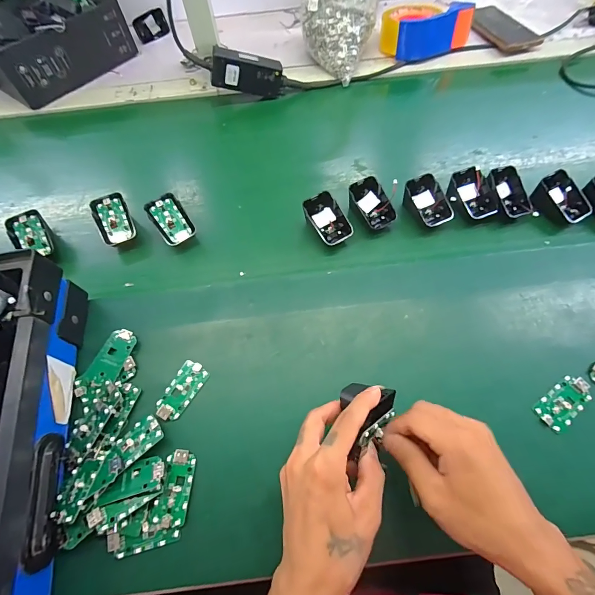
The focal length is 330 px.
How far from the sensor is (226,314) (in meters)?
0.40

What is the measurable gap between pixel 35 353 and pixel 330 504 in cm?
29.4

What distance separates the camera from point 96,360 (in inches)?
14.54

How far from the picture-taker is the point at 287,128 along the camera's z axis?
2.260ft

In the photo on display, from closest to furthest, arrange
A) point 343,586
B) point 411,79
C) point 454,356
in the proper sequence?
point 343,586
point 454,356
point 411,79

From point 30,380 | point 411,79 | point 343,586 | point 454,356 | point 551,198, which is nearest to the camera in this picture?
point 343,586

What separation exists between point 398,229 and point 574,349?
0.796ft

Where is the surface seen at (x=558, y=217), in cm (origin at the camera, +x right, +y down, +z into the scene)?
(34.0, -10.4, 43.6)

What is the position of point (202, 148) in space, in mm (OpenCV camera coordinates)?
(-194, -305, 683)

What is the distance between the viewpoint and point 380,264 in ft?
1.44

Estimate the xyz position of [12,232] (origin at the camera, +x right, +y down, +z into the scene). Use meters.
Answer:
(-0.374, -0.085, 0.440)

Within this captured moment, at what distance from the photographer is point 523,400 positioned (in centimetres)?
35.1

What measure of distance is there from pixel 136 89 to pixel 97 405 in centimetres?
57.5

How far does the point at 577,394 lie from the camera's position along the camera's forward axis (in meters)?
0.35

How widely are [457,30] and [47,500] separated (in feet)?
2.90

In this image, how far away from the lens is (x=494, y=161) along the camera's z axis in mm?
513

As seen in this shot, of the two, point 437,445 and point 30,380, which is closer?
point 437,445

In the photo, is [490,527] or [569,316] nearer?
[490,527]

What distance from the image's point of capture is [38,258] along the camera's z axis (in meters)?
0.34

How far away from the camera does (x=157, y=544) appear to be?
1.000 ft

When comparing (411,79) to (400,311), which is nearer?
(400,311)

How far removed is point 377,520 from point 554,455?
207 mm

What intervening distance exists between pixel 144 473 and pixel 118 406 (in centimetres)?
7.2
